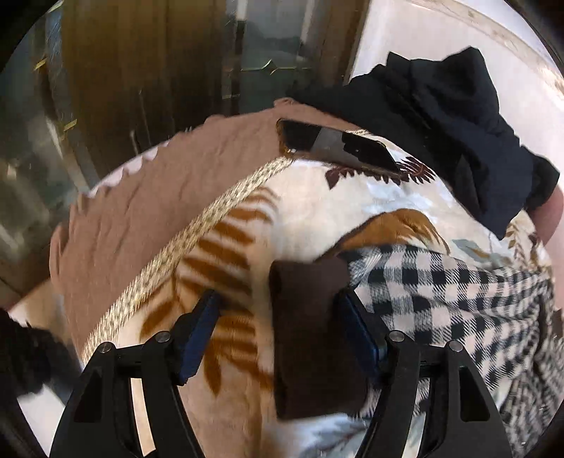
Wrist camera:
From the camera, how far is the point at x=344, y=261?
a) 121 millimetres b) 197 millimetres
a
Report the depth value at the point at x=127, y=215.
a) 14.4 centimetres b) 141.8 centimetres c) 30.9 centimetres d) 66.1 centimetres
a
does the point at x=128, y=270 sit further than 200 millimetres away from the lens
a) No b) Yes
a
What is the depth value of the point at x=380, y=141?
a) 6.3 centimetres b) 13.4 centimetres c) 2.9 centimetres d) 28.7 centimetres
d
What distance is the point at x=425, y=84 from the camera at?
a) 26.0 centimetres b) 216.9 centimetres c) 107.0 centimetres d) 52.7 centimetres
a
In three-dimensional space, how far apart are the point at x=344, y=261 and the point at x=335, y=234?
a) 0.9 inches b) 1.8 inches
b
